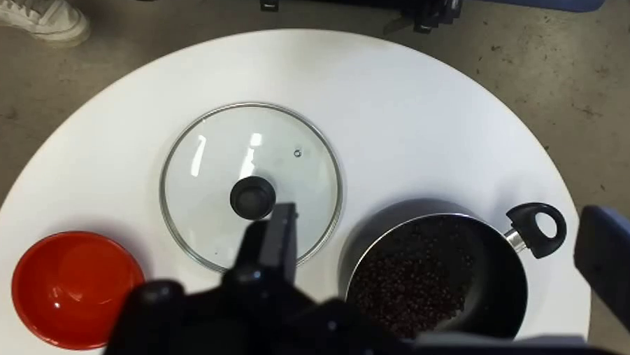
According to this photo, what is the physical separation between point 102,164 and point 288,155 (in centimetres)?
24.7

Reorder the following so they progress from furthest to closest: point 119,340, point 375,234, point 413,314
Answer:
point 413,314, point 375,234, point 119,340

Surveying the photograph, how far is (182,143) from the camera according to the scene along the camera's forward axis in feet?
2.277

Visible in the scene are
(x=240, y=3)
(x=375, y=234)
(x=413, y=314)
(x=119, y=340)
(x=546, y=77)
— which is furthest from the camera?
(x=546, y=77)

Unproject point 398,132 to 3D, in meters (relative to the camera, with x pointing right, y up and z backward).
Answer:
(0.119, 0.064, -0.726)

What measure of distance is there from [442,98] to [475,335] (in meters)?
0.357

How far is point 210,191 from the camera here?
71.3 cm

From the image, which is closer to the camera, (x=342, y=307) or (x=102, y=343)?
(x=342, y=307)

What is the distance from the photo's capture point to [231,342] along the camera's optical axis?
0.114 meters

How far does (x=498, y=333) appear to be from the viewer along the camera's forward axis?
74.6 cm

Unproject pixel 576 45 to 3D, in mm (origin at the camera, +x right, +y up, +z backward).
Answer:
(781, 393, -1489)

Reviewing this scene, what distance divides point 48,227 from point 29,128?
852 millimetres

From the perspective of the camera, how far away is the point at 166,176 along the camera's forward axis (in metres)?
0.702

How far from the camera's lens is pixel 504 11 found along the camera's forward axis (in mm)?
1449

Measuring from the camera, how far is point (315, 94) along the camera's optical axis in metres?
0.702

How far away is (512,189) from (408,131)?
0.182 m

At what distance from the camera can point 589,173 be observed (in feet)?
5.189

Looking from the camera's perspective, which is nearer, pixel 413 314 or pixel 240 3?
pixel 413 314

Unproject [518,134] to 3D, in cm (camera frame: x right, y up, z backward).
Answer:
(29.7, 6.3, -73.5)

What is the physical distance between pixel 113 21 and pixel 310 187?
944mm

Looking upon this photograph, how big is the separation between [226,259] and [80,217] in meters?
0.204

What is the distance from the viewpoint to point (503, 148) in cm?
73.8

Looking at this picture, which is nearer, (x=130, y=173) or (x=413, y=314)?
(x=130, y=173)
